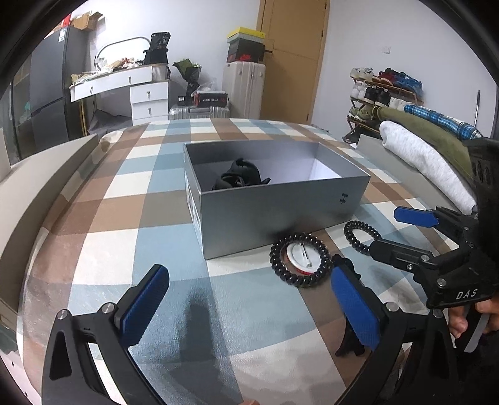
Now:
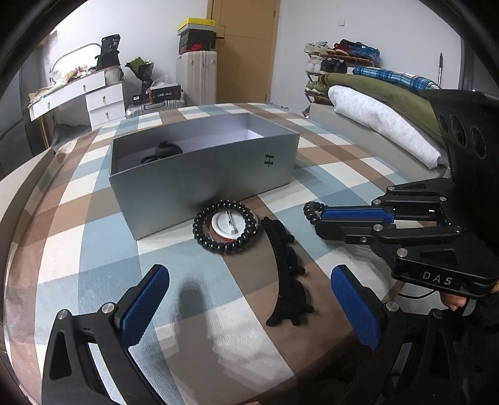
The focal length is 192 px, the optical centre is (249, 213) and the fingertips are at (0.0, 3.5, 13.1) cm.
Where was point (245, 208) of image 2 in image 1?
[321, 244]
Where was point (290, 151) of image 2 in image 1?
[360, 191]
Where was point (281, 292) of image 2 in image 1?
[350, 326]
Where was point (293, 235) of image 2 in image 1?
[359, 274]
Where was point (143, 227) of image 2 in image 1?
[216, 247]
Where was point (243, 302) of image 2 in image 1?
[316, 334]
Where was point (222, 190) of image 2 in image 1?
[298, 222]
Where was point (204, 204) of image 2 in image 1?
[280, 234]
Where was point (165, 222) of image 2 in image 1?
[239, 245]
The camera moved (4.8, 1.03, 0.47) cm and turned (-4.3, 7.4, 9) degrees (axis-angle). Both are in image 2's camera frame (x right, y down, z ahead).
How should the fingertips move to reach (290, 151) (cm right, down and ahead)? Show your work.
Same point in image 1: (360, 191)
Lens distortion: too large to triangulate
Depth: about 19.3 cm
Right of the camera: about 4.3 cm
Down from the camera: about -6.6 cm
Offset = (right, down, depth) - fingertips = (4.3, -6.6, 19.3) - (0.0, 3.5, 13.1) = (4.3, -10.1, 6.2) cm
Would closing now pinch that exact spot? no
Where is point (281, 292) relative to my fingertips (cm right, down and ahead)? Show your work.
Same point in image 1: (350, 326)
Lens distortion: too large to triangulate
Depth: about 11.4 cm
Right of the camera: about 2.0 cm
Down from the camera: about 5.0 cm
Offset = (right, down, depth) - fingertips = (2.0, 5.0, 11.4) - (0.0, 3.5, 13.1) = (2.0, 1.5, -1.7) cm
Would closing now pinch that exact spot? maybe
